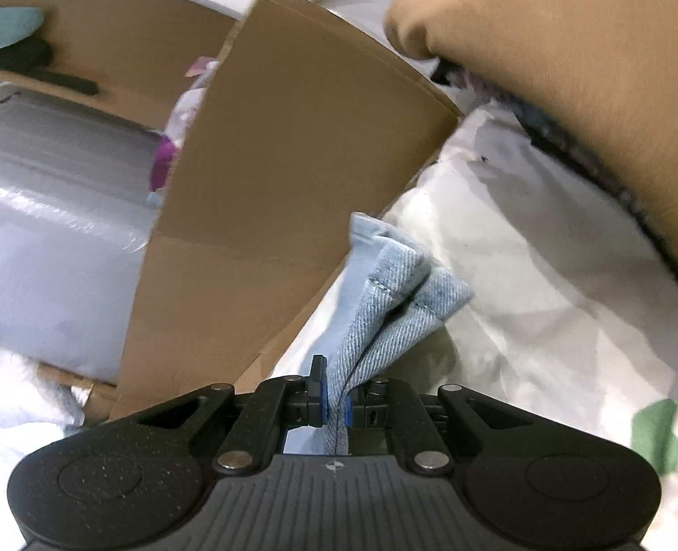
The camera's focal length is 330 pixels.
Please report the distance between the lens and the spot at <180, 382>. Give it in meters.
0.61 m
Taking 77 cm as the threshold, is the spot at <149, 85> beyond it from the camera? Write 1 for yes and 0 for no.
0
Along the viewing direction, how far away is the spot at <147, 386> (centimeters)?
61 cm
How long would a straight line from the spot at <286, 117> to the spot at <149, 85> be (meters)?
0.41 m
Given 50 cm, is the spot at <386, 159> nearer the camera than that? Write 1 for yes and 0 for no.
1
